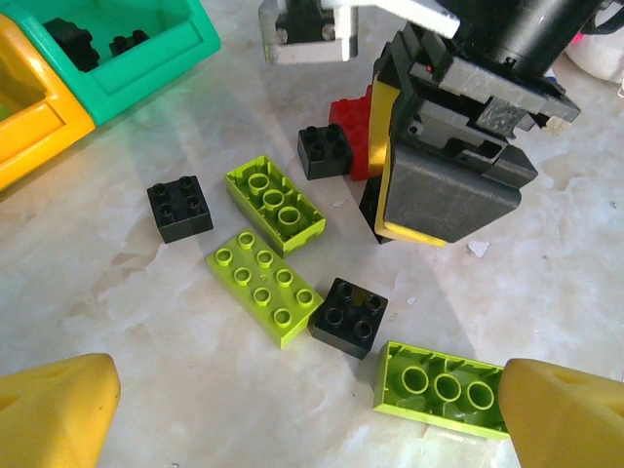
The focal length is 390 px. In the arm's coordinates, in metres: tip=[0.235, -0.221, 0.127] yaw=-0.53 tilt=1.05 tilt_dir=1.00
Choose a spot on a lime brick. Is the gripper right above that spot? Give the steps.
Lime brick: at (274, 294)
Where the gripper would land: (289, 435)
Offset right in the picture ≈ -0.011 m
Offset up in the picture ≈ 0.066 m
Picture right, in the arm's axes = (cos(yaw), sin(yaw)) = (cos(-0.53), sin(-0.53)) = (0.863, -0.506)
Picture up, in the arm's axes = (-sin(yaw), cos(yaw)) = (0.506, 0.863)
Move = offset right * picture right + offset up * picture up = -0.011 * (0.863, -0.506) + 0.066 * (0.506, 0.863) = (0.024, 0.063) m
Target = tip + move = (0.235, -0.221) + (0.024, 0.063) = (0.259, -0.158) m
Distance to move = sqrt(0.024^2 + 0.063^2) = 0.067 m
Lined up (within 0.02 m)? 0.067 >= 0.02, so no
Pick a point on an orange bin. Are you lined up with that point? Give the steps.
Orange bin: at (44, 119)
Where the gripper would land: (289, 435)
Offset right in the picture ≈ -0.157 m
Offset up in the picture ≈ 0.163 m
Picture right, in the arm's axes = (cos(yaw), sin(yaw)) = (cos(-0.53), sin(-0.53)) = (0.863, -0.506)
Picture up, in the arm's axes = (-sin(yaw), cos(yaw)) = (0.506, 0.863)
Move = offset right * picture right + offset up * picture up = -0.157 * (0.863, -0.506) + 0.163 * (0.506, 0.863) = (-0.053, 0.220) m
Target = tip + move = (0.235, -0.221) + (-0.053, 0.220) = (0.182, -0.001) m
Distance to move = sqrt((-0.053)^2 + 0.220^2) = 0.226 m
Lined up (within 0.02 m)? 0.226 >= 0.02, so no
